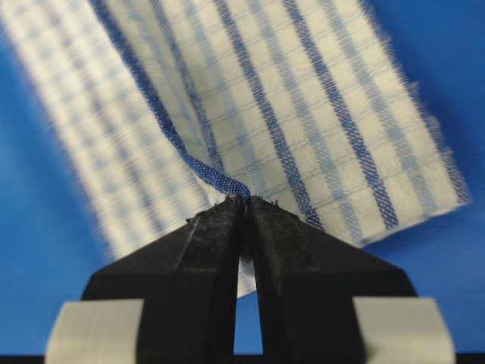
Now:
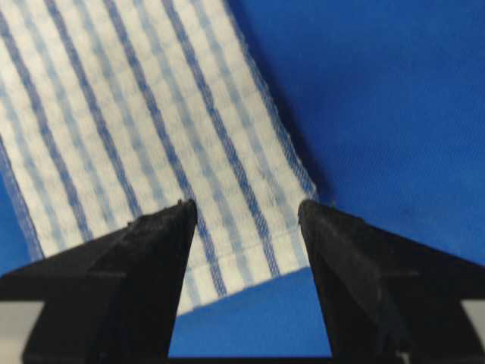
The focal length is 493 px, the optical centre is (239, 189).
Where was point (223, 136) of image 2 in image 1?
[264, 108]
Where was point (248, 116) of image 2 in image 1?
[290, 84]
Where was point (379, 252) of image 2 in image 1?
on the gripper
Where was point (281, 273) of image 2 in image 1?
hidden
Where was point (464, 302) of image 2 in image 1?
on the gripper
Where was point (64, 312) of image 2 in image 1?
on the gripper
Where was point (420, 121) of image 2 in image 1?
out of view
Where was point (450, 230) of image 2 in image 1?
out of view
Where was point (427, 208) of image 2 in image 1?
out of view
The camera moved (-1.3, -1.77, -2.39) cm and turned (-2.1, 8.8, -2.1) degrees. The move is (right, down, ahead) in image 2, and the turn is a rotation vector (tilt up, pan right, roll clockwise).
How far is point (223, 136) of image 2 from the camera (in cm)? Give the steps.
Match in image 1: (264, 108)
Lens distortion: small
Corrected for the turn = (264, 108) rotated by (2.1, -8.8, 2.1) degrees = (191, 89)
Parallax in y = 89 - 136 = -47 px
Pixels from centre = 89 - 189 = -100 px
Depth = (focal length × move down - pixels from centre × move ahead) / parallax = (493 × (-1.77) - (-100) × (-2.39)) / (-47) = (-872.61 - 239) / (-47) = -1111.61 / (-47) = 23.7 cm
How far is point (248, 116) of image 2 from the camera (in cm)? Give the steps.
Match in image 1: (290, 84)
Lens distortion: small
Corrected for the turn = (290, 84) rotated by (2.1, -8.8, 2.1) degrees = (218, 66)
Parallax in y = 66 - 116 = -50 px
Pixels from centre = 66 - 189 = -123 px
Depth = (focal length × move down - pixels from centre × move ahead) / parallax = (493 × (-1.77) - (-123) × (-2.39)) / (-50) = (-872.61 - 293.97) / (-50) = -1166.58 / (-50) = 23.3 cm
